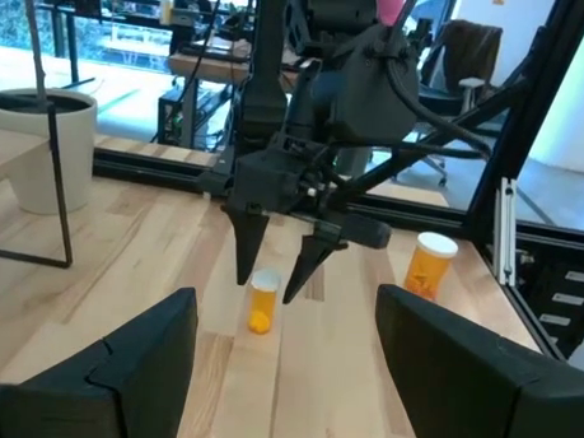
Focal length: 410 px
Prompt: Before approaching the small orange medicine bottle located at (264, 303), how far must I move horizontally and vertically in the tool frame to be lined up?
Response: right by 4mm; down by 139mm

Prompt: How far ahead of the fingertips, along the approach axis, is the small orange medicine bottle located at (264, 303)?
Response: 245mm

